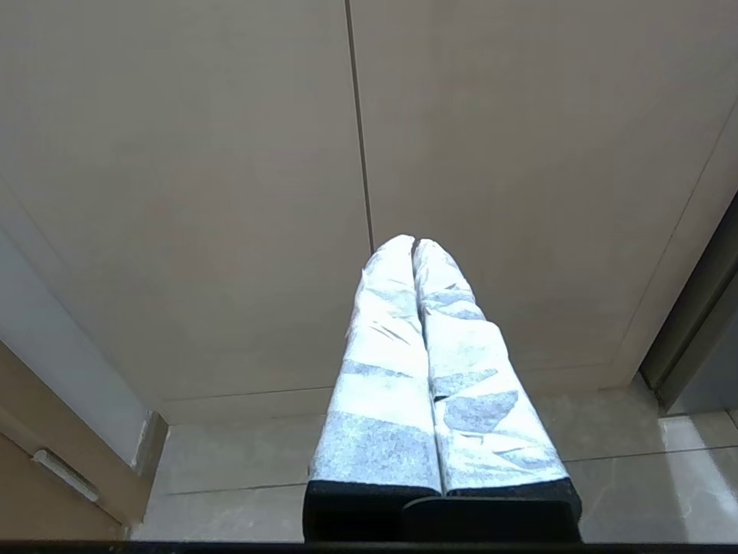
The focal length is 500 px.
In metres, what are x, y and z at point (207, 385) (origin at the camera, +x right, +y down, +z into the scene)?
(-0.294, 0.197, 0.900)

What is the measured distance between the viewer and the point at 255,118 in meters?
0.553

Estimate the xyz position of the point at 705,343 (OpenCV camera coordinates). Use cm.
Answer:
(55.2, 10.9, 81.2)

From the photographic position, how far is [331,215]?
65.8cm

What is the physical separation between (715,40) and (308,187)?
475mm

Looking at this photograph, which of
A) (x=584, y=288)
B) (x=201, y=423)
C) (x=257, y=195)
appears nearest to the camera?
(x=257, y=195)

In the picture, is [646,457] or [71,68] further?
[646,457]

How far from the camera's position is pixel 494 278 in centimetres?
76.5

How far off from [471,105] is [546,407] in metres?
0.670

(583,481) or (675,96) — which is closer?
(675,96)

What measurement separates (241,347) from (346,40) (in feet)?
1.712

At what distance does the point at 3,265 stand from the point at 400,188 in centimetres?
49.9

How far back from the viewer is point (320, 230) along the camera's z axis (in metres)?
0.673

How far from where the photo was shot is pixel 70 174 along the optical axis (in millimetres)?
574

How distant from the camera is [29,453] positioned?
0.615m

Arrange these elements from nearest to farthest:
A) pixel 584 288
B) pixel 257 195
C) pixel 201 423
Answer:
pixel 257 195, pixel 584 288, pixel 201 423

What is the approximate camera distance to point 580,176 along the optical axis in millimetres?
642

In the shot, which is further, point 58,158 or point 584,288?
point 584,288

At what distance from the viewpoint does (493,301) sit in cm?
80.1

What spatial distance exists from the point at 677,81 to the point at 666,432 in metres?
0.680

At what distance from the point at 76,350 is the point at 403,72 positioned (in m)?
0.608

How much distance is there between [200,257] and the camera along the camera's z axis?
2.247ft

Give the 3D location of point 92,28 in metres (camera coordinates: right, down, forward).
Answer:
(-0.262, -0.234, 0.469)
